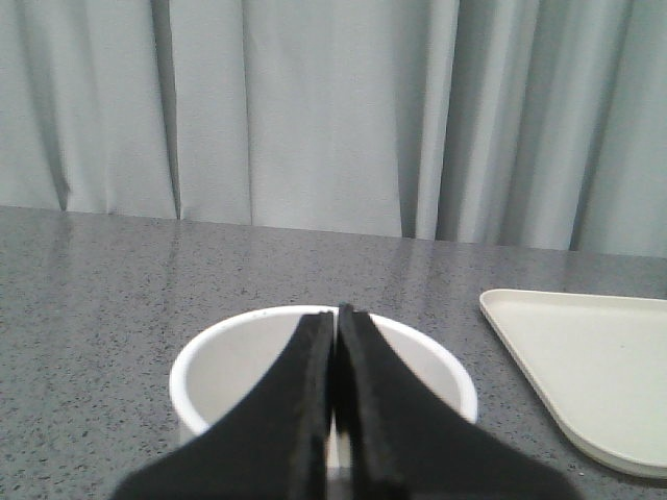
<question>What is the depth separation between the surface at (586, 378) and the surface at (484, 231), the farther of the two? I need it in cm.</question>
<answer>My estimate is 32.3cm.</answer>
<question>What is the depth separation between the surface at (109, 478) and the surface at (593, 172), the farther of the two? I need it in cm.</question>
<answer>My estimate is 43.3cm.</answer>
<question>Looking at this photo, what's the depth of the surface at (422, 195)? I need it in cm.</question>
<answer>About 63.7cm from the camera.</answer>
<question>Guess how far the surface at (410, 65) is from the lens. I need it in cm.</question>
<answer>Looks like 60.5cm.</answer>
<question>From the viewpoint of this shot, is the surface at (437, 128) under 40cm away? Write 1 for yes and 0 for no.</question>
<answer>0</answer>
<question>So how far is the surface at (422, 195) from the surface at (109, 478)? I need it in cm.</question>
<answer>Just about 48.3cm.</answer>
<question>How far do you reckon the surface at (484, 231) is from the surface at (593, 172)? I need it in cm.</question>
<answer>Around 15.7cm.</answer>
